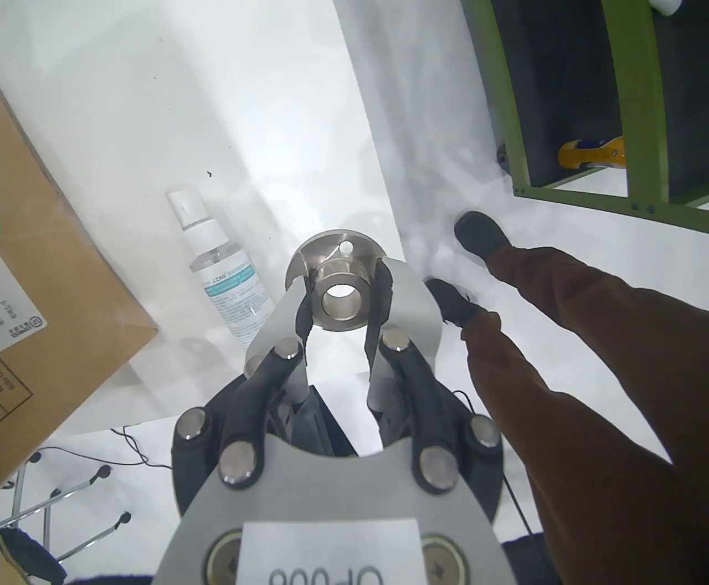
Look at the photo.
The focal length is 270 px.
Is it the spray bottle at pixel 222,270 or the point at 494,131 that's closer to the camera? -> spray bottle at pixel 222,270
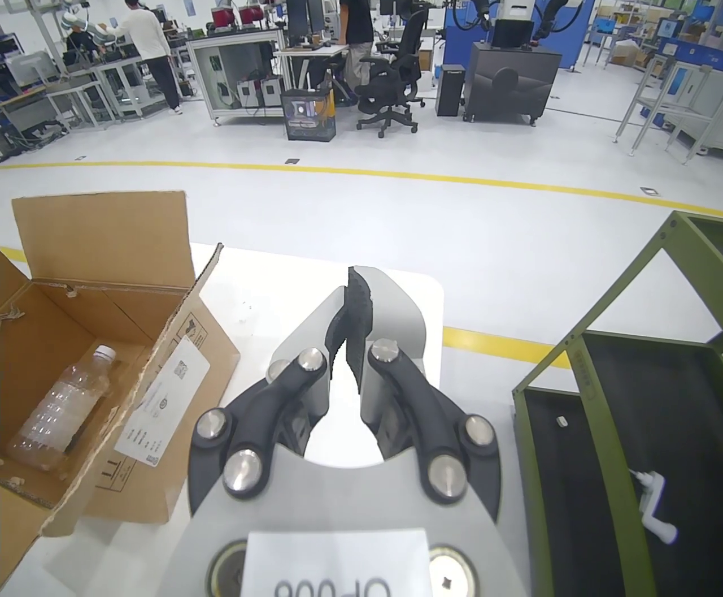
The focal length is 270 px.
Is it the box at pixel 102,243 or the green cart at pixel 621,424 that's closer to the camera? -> box
